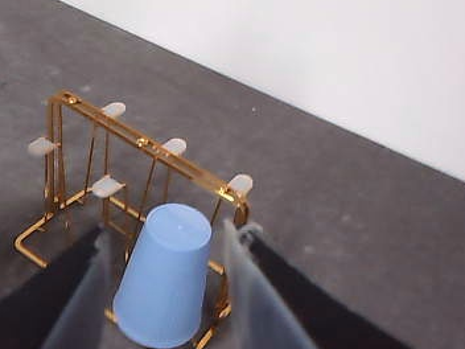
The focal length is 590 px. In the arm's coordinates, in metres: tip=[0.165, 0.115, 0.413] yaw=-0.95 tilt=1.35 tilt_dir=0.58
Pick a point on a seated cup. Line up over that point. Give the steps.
Seated cup: pixel (165, 272)
Where the gripper would land: below the image
Error right in the image ≈ 0.040 m
Error up in the image ≈ 0.236 m
Image right, in the arm's axes = (cos(yaw), sin(yaw)) = (cos(-0.95), sin(-0.95)) = (0.582, -0.813)
Image up, in the arm's axes = (-sin(yaw), cos(yaw)) = (0.813, 0.582)
Move = error right × image right + error up × image up = 0.040 × (0.582, -0.813) + 0.236 × (0.813, 0.582) = (0.215, 0.105) m
New position = tip + move = (0.165, 0.115) + (0.215, 0.105) = (0.380, 0.220) m
Length of the move = √(0.215² + 0.105²) = 0.239 m
Lined up before the move (within 0.02 m)? 0.239 ≥ 0.02, so no
